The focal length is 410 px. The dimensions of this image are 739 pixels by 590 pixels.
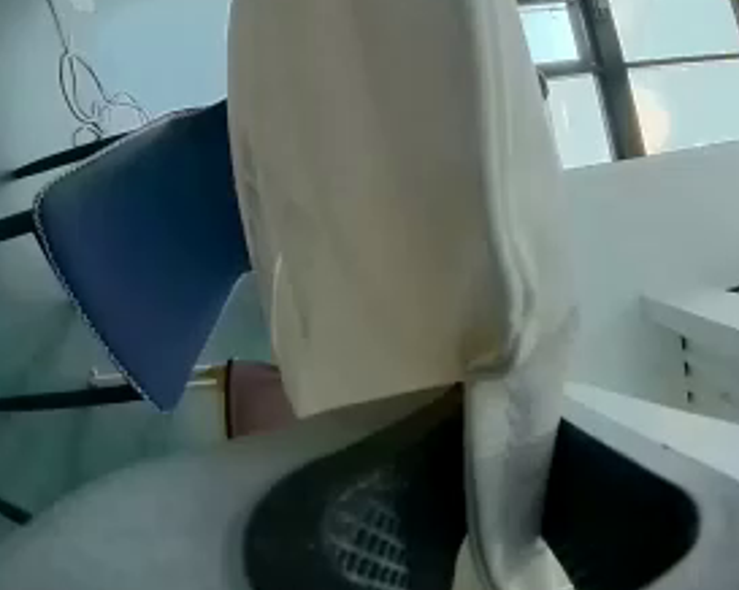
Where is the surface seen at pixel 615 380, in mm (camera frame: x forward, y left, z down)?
(2997, -1944, 791)

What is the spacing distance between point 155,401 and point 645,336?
3394 millimetres

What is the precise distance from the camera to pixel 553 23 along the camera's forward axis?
2821mm

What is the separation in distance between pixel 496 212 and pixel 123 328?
2.006ft

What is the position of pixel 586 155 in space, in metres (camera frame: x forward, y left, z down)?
(3.006, -1.824, -1.157)

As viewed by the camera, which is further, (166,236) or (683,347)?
(683,347)

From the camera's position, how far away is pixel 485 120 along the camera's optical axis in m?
0.087

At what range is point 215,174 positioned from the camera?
769mm

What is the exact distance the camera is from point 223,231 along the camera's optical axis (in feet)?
2.755

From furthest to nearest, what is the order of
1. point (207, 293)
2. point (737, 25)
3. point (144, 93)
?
1. point (737, 25)
2. point (144, 93)
3. point (207, 293)

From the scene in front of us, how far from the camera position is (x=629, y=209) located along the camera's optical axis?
8.945 feet

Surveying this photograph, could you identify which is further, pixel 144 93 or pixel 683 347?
pixel 683 347

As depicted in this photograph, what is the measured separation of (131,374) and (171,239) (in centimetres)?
22.8

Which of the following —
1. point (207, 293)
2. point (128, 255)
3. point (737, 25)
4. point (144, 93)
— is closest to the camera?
point (128, 255)

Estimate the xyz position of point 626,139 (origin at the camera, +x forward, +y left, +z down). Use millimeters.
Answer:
(2874, -2193, -1298)

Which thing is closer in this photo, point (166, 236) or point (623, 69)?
point (166, 236)

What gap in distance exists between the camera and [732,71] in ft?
8.301

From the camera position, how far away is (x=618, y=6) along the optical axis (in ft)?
8.733

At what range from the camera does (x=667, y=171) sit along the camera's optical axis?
260.5cm

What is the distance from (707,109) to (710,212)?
3.687 ft

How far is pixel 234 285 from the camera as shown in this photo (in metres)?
0.878

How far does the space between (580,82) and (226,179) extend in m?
3.366

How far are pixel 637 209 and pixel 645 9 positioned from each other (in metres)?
2.077
